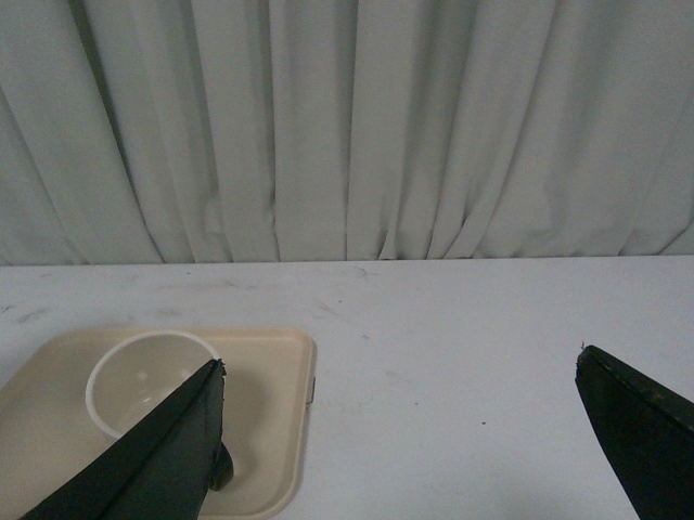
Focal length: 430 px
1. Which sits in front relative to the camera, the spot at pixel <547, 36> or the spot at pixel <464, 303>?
Out of the spot at pixel <547, 36> and the spot at pixel <464, 303>, closest to the camera is the spot at pixel <547, 36>.
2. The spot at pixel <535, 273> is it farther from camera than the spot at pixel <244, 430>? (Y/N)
Y.
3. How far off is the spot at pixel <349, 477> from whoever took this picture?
Along the camera's viewing axis, the spot at pixel <349, 477> is 14.0 inches out.
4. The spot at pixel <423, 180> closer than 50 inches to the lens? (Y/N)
Y.
